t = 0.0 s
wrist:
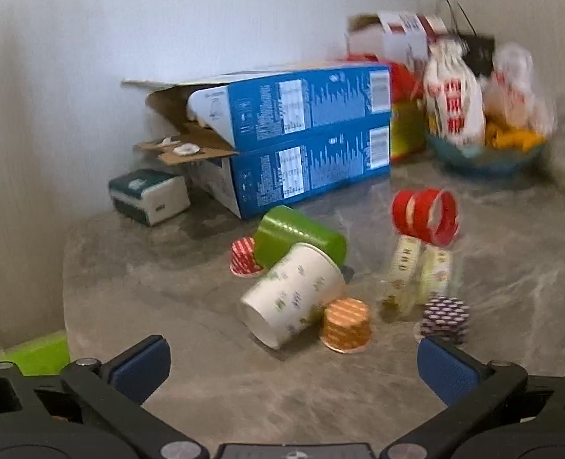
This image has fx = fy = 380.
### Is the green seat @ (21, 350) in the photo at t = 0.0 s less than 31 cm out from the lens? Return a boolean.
false

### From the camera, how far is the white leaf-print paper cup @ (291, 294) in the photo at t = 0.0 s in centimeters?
32.1

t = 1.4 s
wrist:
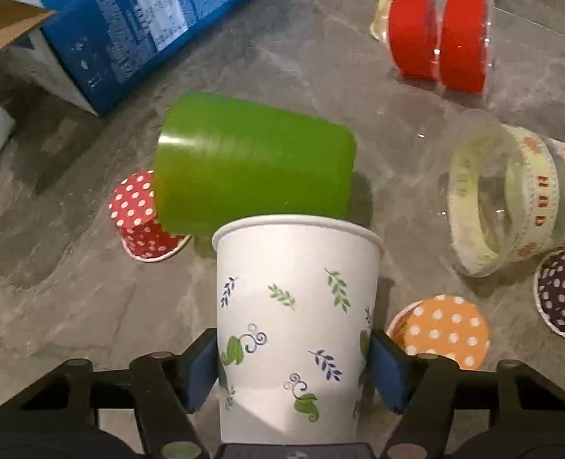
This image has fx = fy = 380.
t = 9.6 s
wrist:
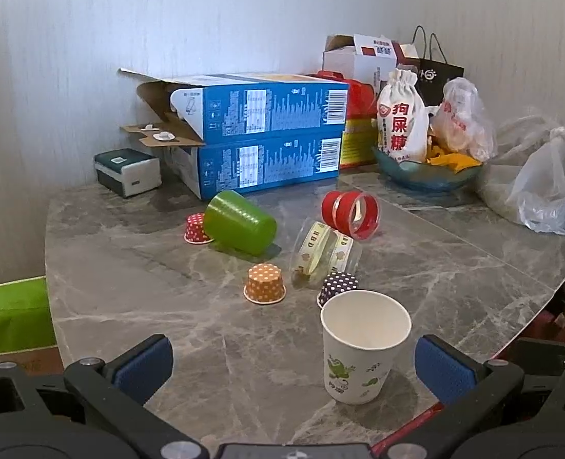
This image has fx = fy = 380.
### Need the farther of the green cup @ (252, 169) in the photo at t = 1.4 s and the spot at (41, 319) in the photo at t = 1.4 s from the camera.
spot at (41, 319) in the photo at t = 1.4 s

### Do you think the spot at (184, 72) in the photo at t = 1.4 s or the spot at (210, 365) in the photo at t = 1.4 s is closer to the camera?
spot at (210, 365) in the photo at t = 1.4 s

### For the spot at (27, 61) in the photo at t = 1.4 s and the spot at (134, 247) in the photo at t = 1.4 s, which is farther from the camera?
spot at (27, 61) in the photo at t = 1.4 s

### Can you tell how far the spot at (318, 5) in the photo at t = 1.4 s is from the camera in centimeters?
32.1

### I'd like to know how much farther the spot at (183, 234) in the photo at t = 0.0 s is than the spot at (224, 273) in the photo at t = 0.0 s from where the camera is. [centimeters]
10.9

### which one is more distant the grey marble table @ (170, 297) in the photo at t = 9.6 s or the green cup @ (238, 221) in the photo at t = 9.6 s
green cup

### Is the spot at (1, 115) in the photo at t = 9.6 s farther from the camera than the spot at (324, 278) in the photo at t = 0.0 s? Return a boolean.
true

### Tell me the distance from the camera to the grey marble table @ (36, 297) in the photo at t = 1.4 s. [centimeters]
21.3

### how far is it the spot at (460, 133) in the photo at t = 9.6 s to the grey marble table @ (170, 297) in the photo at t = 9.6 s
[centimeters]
62.2

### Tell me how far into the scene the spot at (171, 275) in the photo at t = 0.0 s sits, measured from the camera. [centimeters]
47.0

